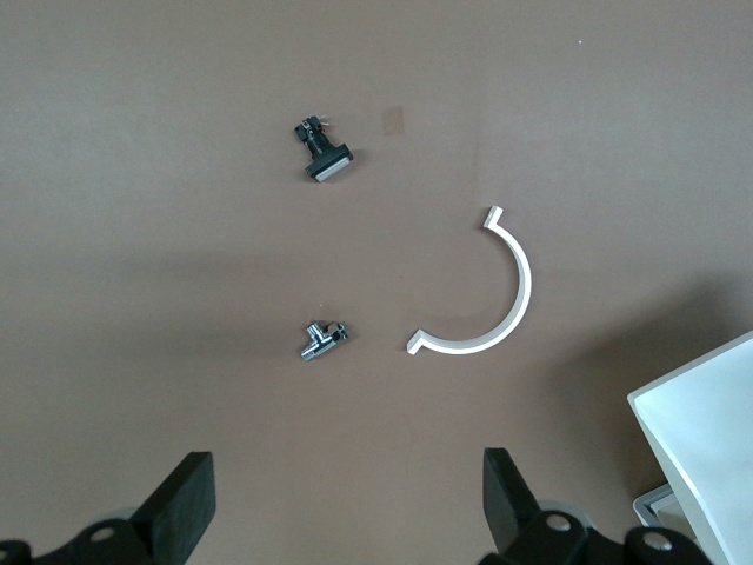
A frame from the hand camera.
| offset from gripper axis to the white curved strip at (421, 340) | Right: 6 centimetres, then down: 3 centimetres |
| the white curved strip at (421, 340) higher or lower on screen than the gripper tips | Higher |
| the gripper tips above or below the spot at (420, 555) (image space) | Above |
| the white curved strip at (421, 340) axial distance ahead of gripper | 37 centimetres |
